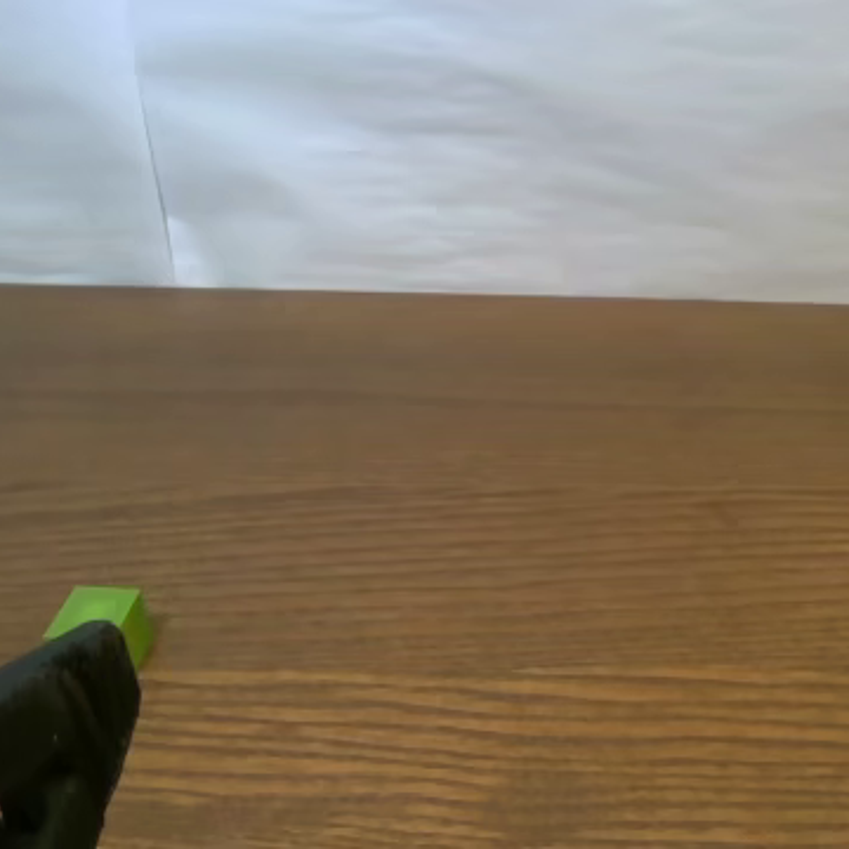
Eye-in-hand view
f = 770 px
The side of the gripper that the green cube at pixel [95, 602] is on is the left.
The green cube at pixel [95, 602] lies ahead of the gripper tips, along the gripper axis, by 157 millimetres.
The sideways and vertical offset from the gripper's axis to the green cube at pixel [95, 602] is 165 millimetres to the left and 127 millimetres down.
